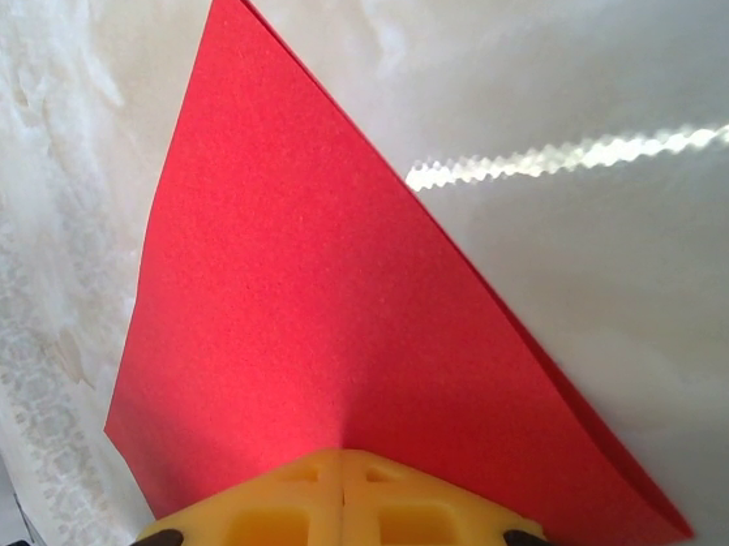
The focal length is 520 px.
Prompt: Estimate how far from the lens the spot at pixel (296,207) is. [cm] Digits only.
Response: 8.1

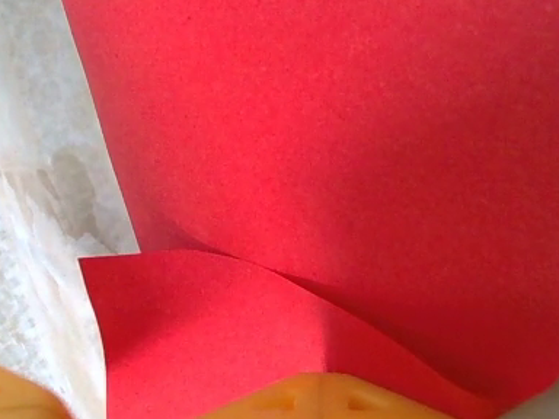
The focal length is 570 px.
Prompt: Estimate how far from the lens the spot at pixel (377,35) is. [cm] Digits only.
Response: 6.3

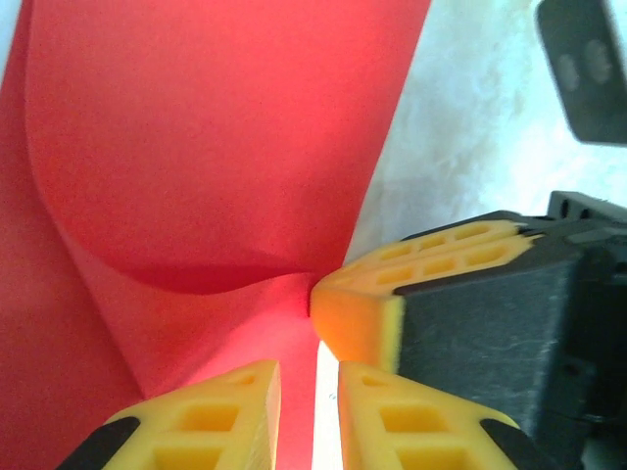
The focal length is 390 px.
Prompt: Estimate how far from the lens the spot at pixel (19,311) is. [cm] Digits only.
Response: 7.1

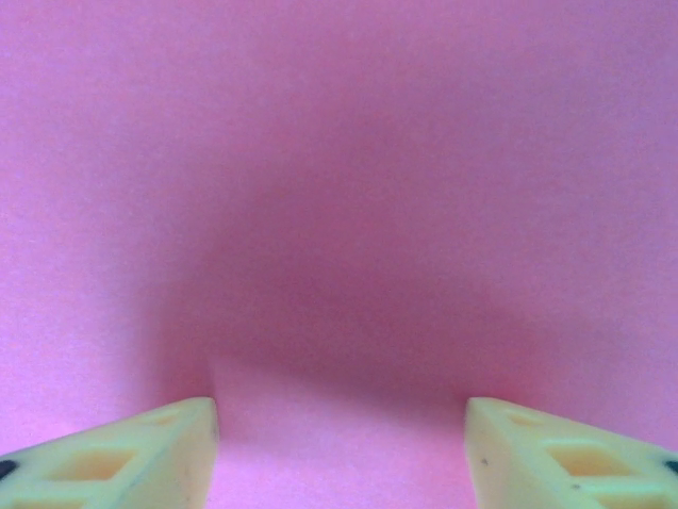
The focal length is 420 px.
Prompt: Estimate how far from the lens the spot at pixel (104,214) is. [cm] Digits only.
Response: 7.7

